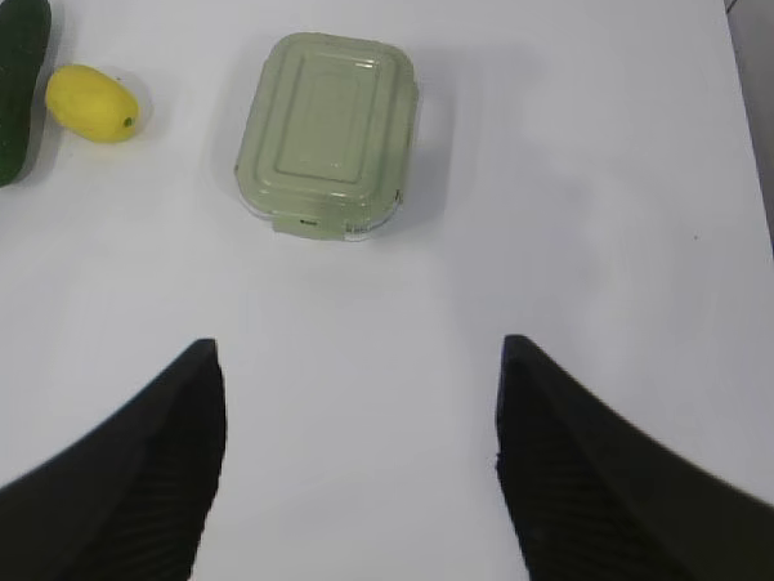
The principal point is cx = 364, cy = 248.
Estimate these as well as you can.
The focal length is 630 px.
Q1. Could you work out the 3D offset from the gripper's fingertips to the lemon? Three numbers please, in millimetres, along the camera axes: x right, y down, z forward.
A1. -185, -123, 302

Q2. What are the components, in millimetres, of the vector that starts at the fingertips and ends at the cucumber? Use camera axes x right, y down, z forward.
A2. -253, -161, 333

